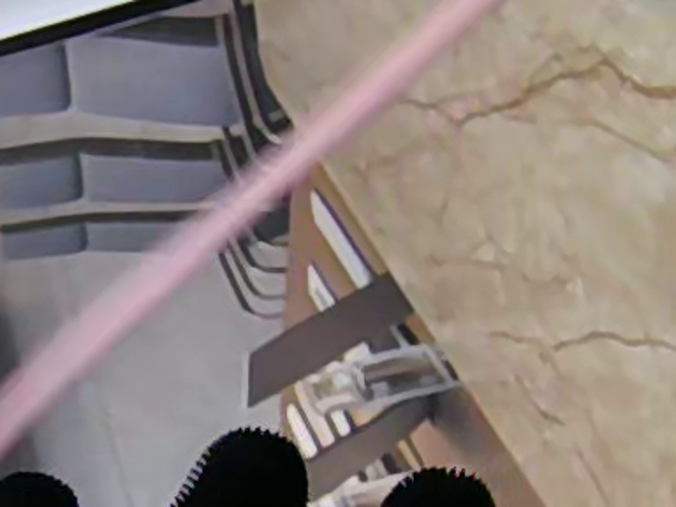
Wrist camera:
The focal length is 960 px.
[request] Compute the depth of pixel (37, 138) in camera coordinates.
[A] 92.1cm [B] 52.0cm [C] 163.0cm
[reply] [A]
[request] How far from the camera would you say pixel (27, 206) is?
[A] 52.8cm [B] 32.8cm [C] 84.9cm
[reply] [C]
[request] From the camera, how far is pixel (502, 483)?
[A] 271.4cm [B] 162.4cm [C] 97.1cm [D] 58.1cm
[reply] [D]
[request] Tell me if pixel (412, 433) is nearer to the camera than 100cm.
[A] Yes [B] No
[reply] [A]
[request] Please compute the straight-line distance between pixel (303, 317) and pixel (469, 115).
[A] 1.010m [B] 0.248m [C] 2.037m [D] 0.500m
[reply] [B]
